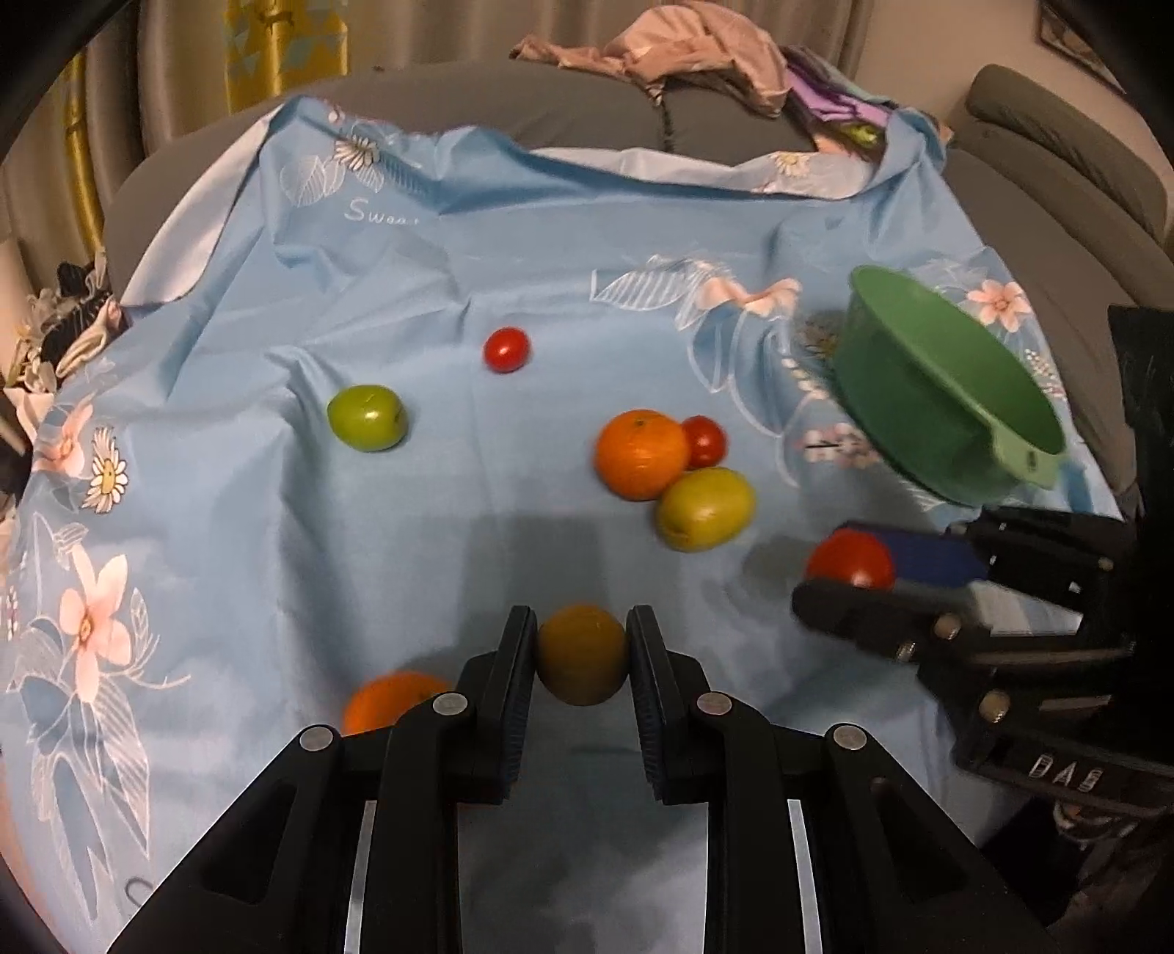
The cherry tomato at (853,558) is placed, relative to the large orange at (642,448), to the right in this shot.
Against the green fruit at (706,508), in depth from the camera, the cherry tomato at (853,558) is closer.
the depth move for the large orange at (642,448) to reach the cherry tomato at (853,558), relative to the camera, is closer
